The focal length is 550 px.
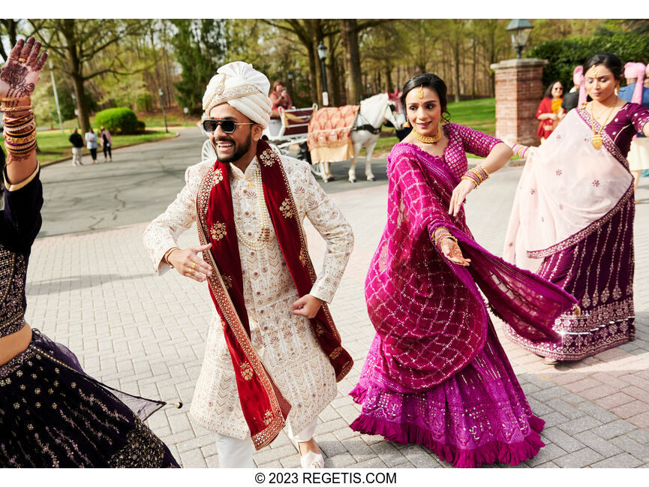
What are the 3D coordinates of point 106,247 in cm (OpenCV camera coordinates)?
(-347, 6, 868)

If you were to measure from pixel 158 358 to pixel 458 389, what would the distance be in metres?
2.59

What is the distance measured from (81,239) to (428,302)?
8.04 m

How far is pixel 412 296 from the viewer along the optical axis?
2879 mm

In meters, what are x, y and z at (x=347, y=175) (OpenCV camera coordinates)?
(0.60, -1.82, 14.59)

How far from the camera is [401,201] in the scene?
2.82 meters

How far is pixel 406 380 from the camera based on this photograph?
291 cm

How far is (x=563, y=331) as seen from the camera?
12.3 feet

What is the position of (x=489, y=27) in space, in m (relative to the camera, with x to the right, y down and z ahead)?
(8.31, -10.88, 27.46)

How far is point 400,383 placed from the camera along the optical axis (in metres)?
2.94

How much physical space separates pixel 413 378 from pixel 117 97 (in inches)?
1588

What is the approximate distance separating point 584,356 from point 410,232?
6.29 feet

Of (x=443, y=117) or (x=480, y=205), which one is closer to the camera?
(x=443, y=117)

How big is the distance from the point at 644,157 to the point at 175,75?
42723mm

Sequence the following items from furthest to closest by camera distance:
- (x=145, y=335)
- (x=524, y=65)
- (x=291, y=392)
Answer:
(x=524, y=65) > (x=145, y=335) > (x=291, y=392)

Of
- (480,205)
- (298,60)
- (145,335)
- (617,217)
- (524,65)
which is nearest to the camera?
(617,217)

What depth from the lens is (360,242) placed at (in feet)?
25.6

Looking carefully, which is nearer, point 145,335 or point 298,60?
point 145,335

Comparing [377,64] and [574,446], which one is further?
[377,64]

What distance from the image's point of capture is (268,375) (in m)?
2.48

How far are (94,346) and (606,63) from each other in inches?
180

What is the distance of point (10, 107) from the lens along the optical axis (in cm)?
177

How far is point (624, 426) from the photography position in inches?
119
